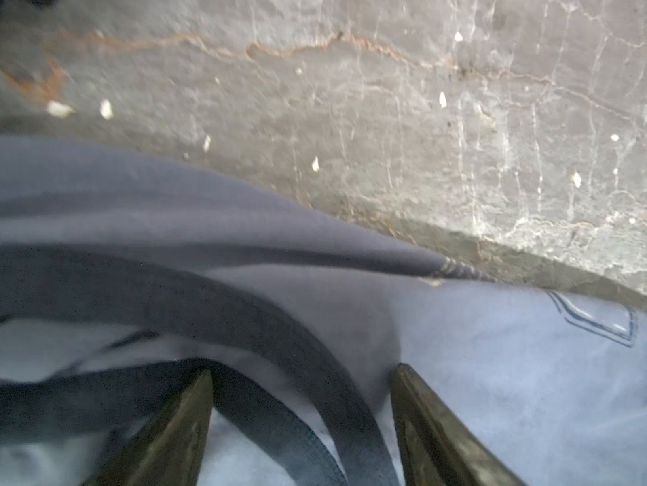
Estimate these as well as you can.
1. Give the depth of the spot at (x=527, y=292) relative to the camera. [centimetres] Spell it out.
eleven centimetres
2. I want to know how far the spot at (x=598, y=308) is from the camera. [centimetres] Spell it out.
thirteen centimetres
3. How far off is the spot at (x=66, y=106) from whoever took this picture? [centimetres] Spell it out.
eight centimetres
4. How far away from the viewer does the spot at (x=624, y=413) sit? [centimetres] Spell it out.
thirteen centimetres
